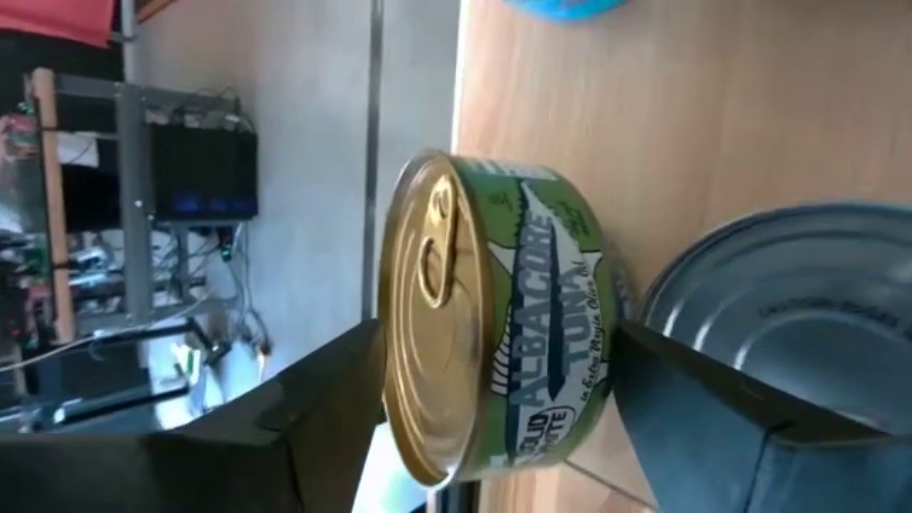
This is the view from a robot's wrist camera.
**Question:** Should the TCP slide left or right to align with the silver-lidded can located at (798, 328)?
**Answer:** right

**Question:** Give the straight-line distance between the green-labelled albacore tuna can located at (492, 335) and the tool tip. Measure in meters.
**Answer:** 0.023

